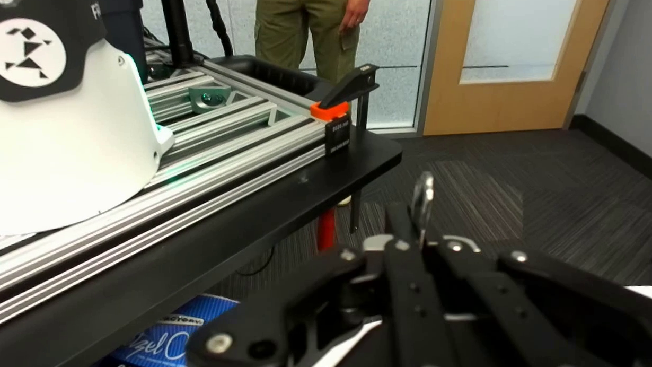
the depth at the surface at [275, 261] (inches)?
~57.9 in

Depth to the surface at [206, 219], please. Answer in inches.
~13.2 in

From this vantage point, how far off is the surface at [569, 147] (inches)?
~86.5 in

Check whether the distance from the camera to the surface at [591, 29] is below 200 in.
Yes

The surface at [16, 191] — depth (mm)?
~247 mm

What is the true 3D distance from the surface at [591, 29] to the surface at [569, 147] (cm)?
~63.9 cm

